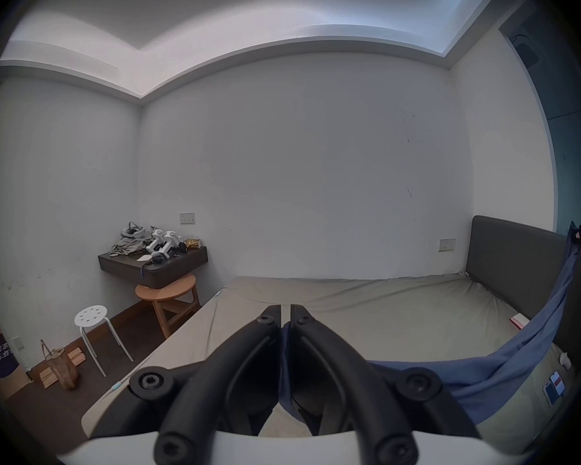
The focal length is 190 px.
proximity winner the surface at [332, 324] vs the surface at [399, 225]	surface at [332, 324]
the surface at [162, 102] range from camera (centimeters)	130
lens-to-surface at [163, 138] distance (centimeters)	137
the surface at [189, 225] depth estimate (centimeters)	148
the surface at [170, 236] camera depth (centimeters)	116
